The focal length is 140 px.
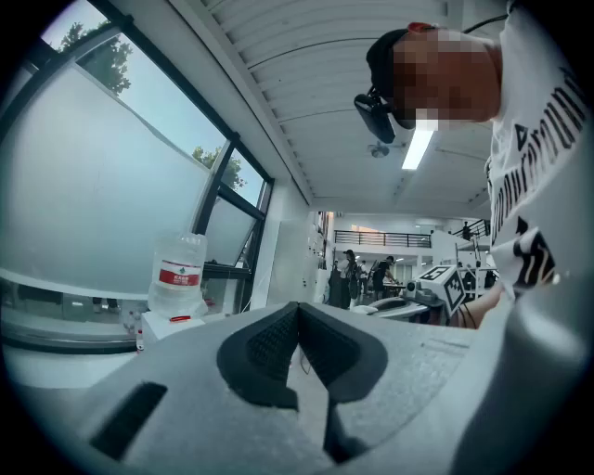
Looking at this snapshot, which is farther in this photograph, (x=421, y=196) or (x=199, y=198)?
(x=421, y=196)

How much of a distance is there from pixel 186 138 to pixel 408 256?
5.70 meters

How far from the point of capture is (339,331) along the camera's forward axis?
64 millimetres

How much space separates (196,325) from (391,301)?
0.89 metres

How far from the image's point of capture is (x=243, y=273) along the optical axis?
5.594ft

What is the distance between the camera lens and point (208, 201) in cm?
115.7

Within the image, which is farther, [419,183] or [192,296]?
[419,183]

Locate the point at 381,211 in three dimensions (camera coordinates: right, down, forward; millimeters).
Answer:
(1884, -500, 2802)

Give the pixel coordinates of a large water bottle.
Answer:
[178, 275]

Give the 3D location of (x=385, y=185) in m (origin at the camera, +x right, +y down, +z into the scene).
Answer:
(1.661, -0.926, 2.284)

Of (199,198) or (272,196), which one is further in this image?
(272,196)

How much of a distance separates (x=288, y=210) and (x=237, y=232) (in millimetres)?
866

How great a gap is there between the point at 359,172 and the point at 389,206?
1.25m

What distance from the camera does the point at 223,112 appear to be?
3.567 ft

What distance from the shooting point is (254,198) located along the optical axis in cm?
201.4

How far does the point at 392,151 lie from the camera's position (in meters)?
1.55

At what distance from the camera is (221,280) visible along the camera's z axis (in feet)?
5.30

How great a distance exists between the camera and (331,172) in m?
2.27
